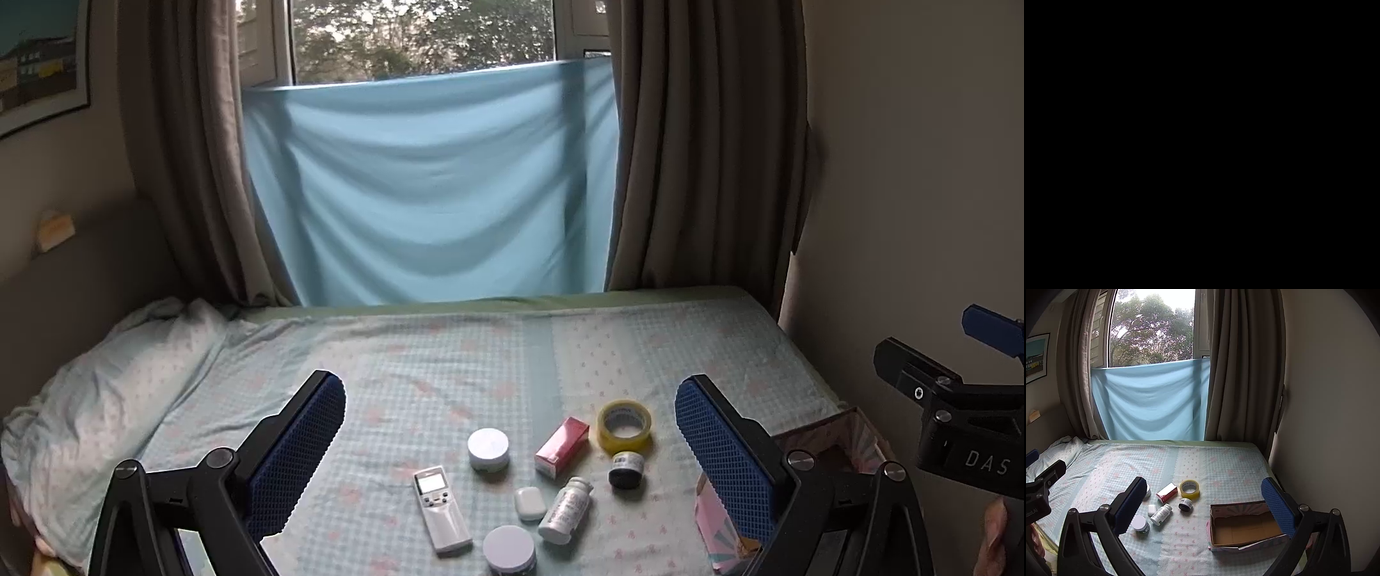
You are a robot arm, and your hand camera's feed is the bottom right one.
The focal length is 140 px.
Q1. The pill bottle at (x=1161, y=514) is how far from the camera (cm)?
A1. about 48.7 centimetres

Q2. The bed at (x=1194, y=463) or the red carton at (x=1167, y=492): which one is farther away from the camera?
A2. the bed

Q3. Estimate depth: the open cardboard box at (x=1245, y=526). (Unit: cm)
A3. about 47.0 centimetres

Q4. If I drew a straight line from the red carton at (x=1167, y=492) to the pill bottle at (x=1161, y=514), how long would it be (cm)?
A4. about 12.5 centimetres

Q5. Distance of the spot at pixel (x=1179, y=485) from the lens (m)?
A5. about 0.682 metres

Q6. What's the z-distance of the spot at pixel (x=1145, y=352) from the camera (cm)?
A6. about 93.4 centimetres

